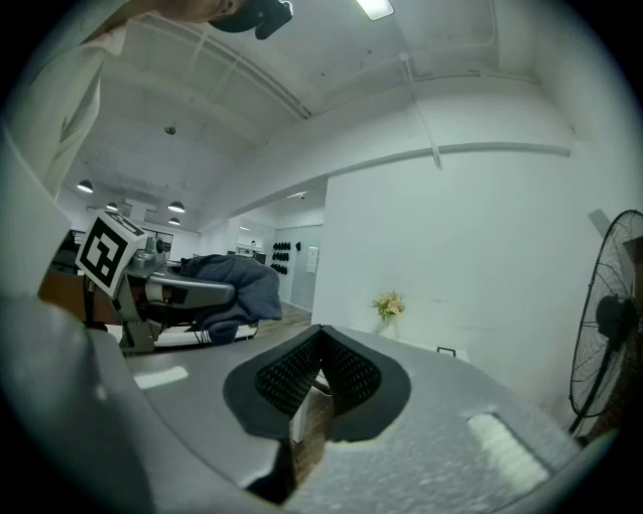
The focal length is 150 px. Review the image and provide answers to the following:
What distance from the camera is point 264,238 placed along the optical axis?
5022 millimetres

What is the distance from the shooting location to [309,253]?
12.953 feet

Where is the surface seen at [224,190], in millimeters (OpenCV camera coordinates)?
(-2902, -1954, 3867)

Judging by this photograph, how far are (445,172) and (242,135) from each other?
136.95 inches

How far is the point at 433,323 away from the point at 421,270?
34.5 centimetres

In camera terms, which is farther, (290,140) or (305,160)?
(290,140)

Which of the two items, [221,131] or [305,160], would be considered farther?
[221,131]

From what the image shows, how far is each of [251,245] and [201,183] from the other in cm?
273.1

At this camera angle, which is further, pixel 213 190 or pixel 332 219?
pixel 213 190

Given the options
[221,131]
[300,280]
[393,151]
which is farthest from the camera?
[300,280]

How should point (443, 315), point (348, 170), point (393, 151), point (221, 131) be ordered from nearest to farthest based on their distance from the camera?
point (443, 315) → point (393, 151) → point (348, 170) → point (221, 131)

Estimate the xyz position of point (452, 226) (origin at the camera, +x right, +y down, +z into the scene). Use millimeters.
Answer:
(841, -194, 792)

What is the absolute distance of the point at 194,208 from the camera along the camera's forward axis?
487.4 centimetres

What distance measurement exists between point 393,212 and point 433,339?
3.002 feet

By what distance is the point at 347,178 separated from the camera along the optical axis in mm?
1348

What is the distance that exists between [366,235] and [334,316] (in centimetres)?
72.5

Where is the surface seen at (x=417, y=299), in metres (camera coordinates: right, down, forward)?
(0.622, 0.280, 0.873)

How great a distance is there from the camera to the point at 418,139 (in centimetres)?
90.2

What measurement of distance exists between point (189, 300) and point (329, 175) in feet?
5.377

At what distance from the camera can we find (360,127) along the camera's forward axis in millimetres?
1268

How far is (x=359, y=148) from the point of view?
1.244m

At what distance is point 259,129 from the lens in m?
2.257

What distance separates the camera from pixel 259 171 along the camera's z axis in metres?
2.496
